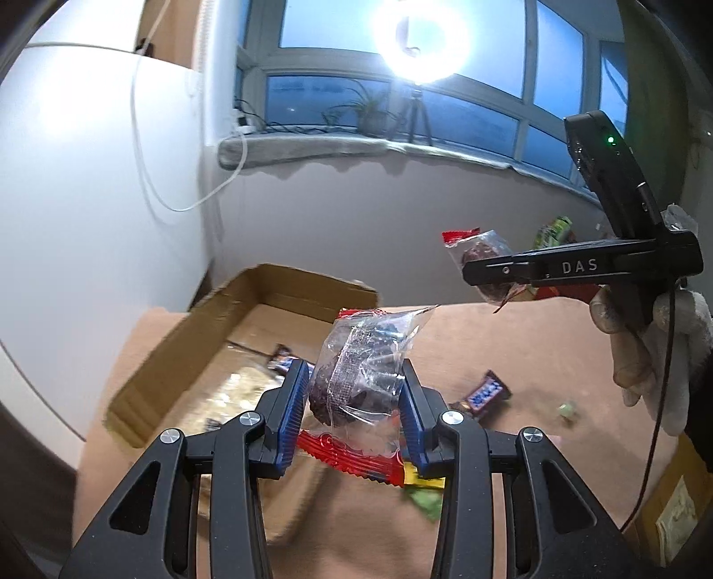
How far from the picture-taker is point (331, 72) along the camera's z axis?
1.002 meters

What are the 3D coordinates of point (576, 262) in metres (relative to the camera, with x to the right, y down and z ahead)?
(0.117, -0.018, 0.107)

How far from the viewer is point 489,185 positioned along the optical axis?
71.3cm

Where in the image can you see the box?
(186, 351)

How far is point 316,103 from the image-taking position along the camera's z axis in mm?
1102

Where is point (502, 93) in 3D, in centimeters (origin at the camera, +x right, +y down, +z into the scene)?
(90.7, -122.9, 111.9)

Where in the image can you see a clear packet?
(357,369)

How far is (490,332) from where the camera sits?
0.358 meters

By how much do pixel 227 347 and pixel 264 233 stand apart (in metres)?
0.489

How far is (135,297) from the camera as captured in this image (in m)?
0.322

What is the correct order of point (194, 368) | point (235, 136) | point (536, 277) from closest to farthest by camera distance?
point (536, 277) → point (194, 368) → point (235, 136)

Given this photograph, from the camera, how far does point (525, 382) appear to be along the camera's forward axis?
28.5 centimetres

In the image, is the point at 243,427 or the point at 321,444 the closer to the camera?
the point at 243,427

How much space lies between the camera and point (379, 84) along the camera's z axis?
1071mm

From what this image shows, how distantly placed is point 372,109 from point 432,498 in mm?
1307

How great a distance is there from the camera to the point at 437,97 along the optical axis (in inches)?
45.54

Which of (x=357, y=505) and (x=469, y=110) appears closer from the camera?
(x=357, y=505)

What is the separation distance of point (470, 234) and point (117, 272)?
423 millimetres

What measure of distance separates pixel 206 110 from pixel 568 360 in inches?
35.66
